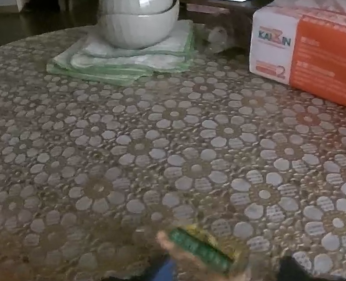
Distance of the orange tissue pack at pixel (328,59) from the lens?
1: 73 mm
2: 241 mm
3: 133 mm
Answer:
2
Distance of the spot at (309,55) from the lens?
1: 250 mm
2: 134 mm
Answer:
1
Distance of the spot at (280,95) from the lens?
1: 277 mm
2: 1081 mm
3: 547 mm
4: 140 mm
Answer:
1
Distance of the spot at (82,75) from the lens?
1: 3345 mm
2: 1553 mm
3: 721 mm
4: 335 mm
Answer:
4
Distance of the spot at (186,57) from the lens?
1: 1356 mm
2: 335 mm
3: 674 mm
Answer:
2
Distance of the spot at (132,124) from the lens?
1: 497 mm
2: 938 mm
3: 140 mm
4: 263 mm
Answer:
4
Range to the spot at (338,183)?
1: 194 mm
2: 92 mm
Answer:
1
what is distance of the spot at (130,185) to the camera
1: 212 mm
2: 101 mm
3: 146 mm
Answer:
1
